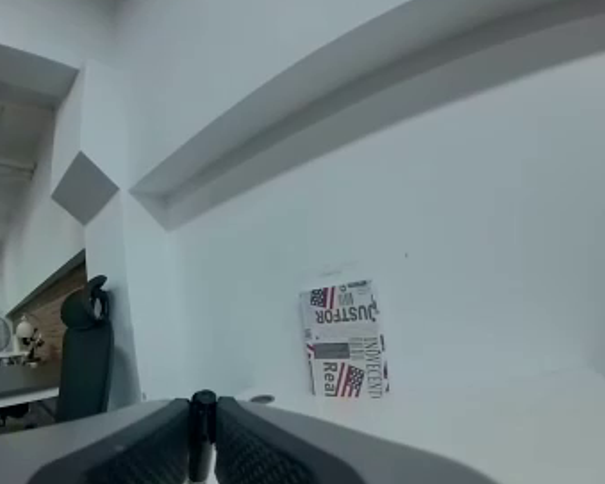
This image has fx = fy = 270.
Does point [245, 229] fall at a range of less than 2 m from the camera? yes
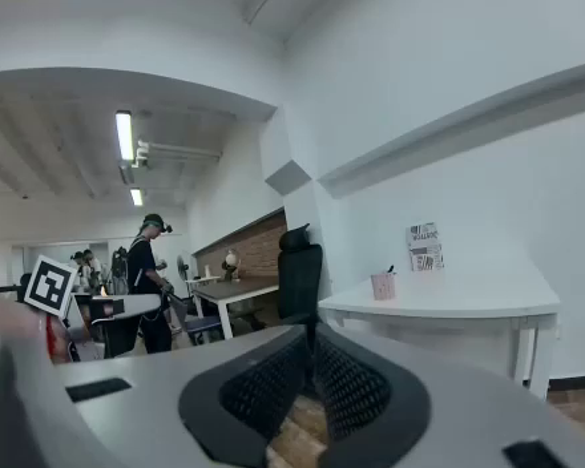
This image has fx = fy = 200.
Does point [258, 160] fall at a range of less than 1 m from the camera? no
